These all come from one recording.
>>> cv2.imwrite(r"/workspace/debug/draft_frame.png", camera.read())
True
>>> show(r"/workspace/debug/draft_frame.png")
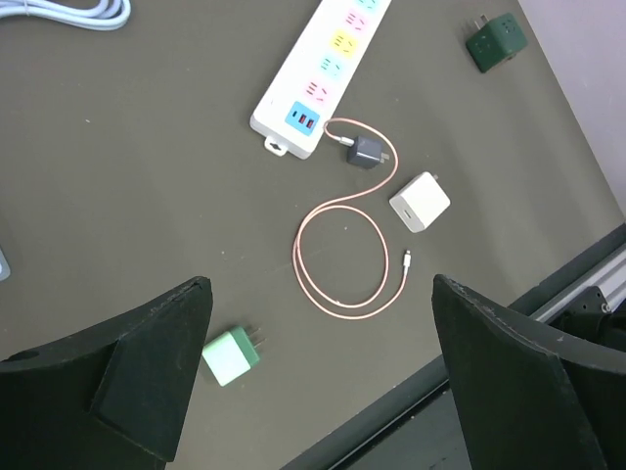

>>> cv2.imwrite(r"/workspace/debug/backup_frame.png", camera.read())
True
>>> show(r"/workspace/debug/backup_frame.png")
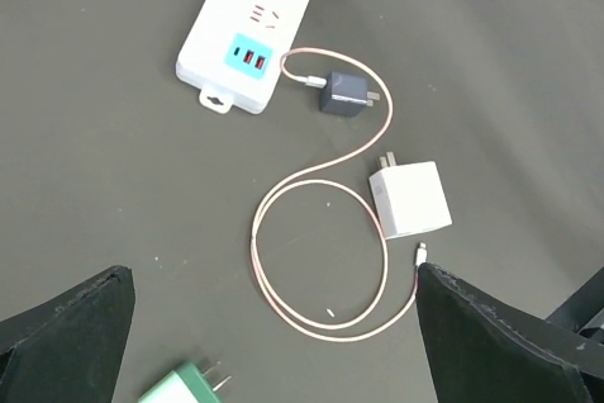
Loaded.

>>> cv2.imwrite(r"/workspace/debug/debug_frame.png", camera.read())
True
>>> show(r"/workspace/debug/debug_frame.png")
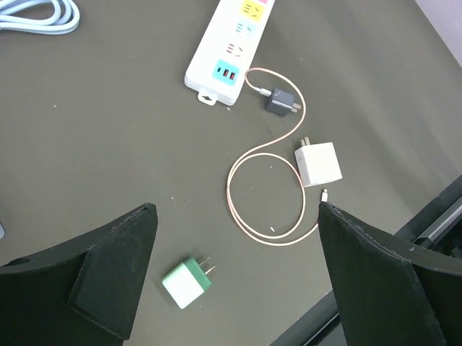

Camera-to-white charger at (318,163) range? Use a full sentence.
The white charger at (318,163) has a depth from the camera of 406mm.
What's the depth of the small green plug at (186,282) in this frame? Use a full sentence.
Relative to the camera, the small green plug at (186,282) sits at a depth of 323mm.
